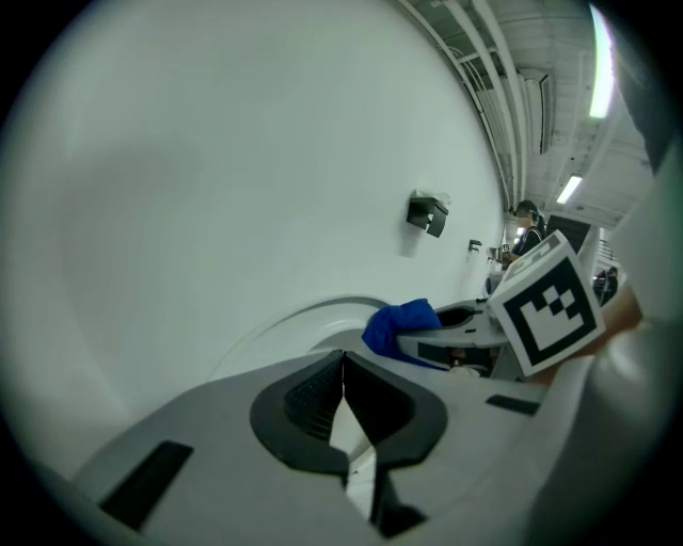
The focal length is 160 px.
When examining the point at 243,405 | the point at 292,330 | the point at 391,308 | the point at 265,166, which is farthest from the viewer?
the point at 265,166

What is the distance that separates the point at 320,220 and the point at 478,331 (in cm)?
40.6

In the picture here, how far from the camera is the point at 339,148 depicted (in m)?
0.393

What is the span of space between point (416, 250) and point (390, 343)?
0.659m

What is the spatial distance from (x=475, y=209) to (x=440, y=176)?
0.914m

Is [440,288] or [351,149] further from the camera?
[440,288]

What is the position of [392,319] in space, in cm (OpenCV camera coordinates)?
(5.8, 5.6, 18.0)

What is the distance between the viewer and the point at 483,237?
1.676 m

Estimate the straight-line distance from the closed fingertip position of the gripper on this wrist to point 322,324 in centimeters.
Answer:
6.3

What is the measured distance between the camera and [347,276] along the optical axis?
0.525 meters

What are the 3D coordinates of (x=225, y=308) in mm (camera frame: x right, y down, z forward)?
(-280, 90, 333)

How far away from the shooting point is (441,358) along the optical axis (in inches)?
5.28

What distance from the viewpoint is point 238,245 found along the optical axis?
0.323m

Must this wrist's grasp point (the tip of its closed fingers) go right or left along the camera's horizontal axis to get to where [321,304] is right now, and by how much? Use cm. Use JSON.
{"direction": "left", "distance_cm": 2.9}

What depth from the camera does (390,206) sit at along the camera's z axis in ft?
1.841

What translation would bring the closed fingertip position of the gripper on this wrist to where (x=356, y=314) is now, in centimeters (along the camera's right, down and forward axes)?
(1.0, -0.1, 8.2)

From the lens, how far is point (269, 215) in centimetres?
34.6

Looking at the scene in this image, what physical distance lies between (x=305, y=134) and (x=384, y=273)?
0.537m

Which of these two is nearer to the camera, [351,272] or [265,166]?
[265,166]

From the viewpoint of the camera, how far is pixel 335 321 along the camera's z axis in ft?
0.575

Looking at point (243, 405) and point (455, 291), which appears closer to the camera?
point (243, 405)

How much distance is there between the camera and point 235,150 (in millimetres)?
260

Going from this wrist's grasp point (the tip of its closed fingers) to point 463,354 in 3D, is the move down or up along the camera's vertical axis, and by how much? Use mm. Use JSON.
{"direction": "down", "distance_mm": 22}

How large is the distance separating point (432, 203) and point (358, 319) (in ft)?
1.912

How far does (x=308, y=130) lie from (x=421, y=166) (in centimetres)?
54.1

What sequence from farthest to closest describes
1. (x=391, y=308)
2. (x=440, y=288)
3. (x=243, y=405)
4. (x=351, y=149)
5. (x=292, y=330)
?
(x=440, y=288), (x=351, y=149), (x=391, y=308), (x=292, y=330), (x=243, y=405)

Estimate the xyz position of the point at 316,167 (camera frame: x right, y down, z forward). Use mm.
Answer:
(-67, -270, 375)
